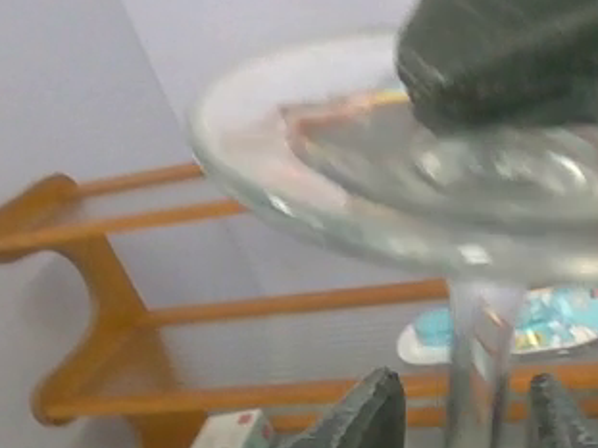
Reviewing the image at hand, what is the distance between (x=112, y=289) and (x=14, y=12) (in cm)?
25.3

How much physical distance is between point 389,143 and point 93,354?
0.71 metres

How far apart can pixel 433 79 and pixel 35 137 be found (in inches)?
29.85

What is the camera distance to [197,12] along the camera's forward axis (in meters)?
0.85

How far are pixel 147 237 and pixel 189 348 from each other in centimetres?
12.8

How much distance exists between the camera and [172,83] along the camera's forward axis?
912 mm

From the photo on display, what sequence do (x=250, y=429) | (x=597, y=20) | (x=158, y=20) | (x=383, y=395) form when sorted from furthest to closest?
(x=158, y=20)
(x=250, y=429)
(x=383, y=395)
(x=597, y=20)

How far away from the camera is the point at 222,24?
2.740 ft

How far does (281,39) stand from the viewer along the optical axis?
80.5 centimetres

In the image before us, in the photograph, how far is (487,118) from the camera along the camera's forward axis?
0.351 feet

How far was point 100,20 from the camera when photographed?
876mm

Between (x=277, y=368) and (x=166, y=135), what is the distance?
12.07 inches

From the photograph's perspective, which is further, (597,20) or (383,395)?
(383,395)

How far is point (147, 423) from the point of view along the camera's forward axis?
31.79 inches

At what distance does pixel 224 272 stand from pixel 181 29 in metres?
0.25

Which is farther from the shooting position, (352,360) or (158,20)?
(158,20)

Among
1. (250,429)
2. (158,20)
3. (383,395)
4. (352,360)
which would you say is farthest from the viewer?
(158,20)

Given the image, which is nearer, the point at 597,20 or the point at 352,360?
the point at 597,20

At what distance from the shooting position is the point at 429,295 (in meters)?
0.67

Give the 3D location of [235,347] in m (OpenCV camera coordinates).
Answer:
(-0.053, 0.111, 0.771)

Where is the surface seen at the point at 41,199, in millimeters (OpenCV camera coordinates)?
(-203, -18, 750)

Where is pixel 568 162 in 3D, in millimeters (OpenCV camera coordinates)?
(35, -8, 104)

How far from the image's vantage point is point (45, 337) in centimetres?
81.2
